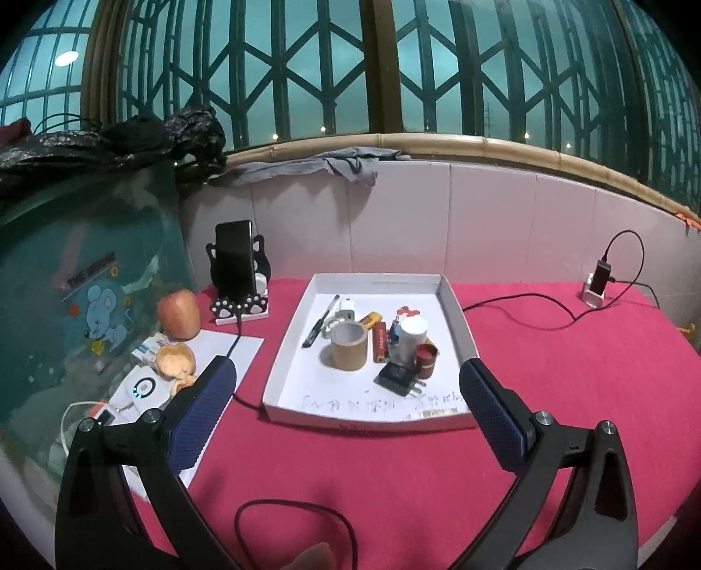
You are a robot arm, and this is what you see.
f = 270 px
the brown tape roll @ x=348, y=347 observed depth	329 mm
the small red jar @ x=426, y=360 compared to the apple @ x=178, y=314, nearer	the small red jar
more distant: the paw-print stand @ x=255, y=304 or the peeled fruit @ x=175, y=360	the paw-print stand
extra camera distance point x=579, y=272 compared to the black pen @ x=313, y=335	83 mm
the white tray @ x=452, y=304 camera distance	429 mm
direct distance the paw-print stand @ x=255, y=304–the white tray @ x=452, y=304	336 mm
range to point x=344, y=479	222 mm
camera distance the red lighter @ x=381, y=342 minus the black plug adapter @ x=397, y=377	68 mm
